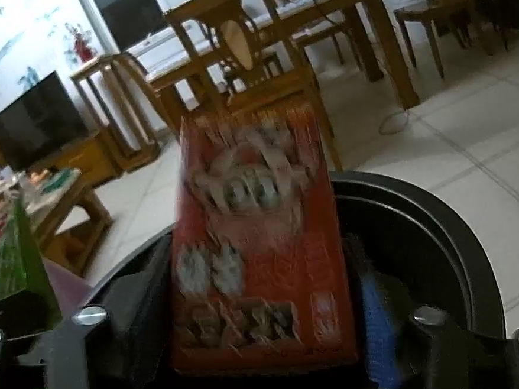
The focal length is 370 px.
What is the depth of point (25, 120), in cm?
329.6
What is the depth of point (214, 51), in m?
1.563
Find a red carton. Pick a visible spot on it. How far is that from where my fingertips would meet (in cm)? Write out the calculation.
Where the fingertips would meet: pixel (258, 260), depth: about 12.9 cm
Red carton: pixel (259, 292), depth: about 9.3 cm
Ahead = object depth - fingertip depth = 9.3 - 12.9 = -3.6 cm
Right of the fingertips: about 0.0 cm
Down from the fingertips: about -0.1 cm
Straight-line distance = sqrt(ahead^2 + right^2 + down^2) = sqrt((-3.6)^2 + 0.0^2 + (-0.1)^2) = 3.6 cm
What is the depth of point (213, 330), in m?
0.088
